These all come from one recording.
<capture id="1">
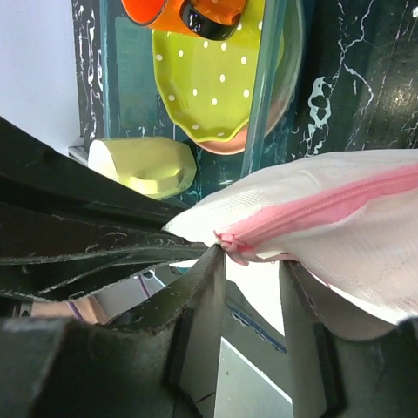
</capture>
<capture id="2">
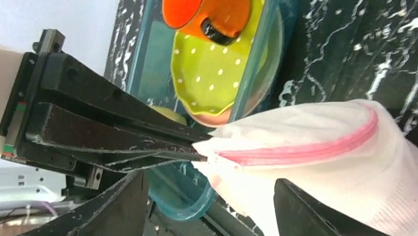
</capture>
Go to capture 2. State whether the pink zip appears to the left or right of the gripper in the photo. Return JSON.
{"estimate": "right"}
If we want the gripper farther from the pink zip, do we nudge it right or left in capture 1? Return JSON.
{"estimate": "left"}
